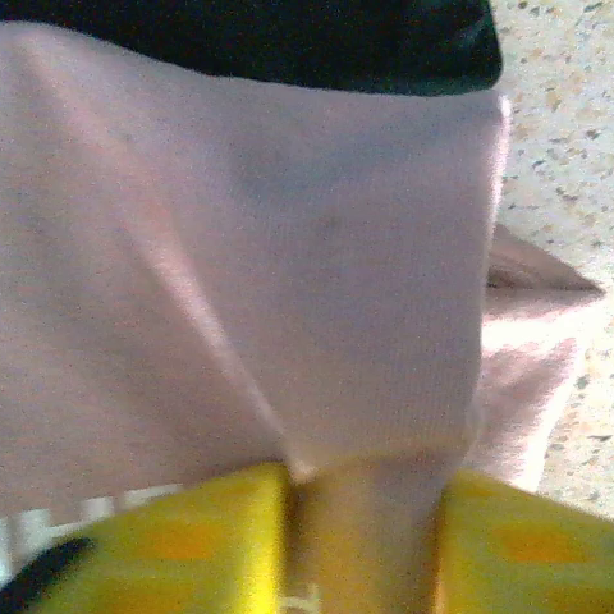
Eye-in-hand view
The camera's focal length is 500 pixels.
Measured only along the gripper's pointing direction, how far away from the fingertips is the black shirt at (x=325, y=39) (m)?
0.095 metres

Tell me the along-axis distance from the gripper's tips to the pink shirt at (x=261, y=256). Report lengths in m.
0.032 metres

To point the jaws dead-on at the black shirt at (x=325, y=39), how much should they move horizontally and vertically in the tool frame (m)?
left by 0.010 metres, up by 0.077 metres

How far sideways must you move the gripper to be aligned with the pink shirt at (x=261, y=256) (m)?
left by 0.021 metres

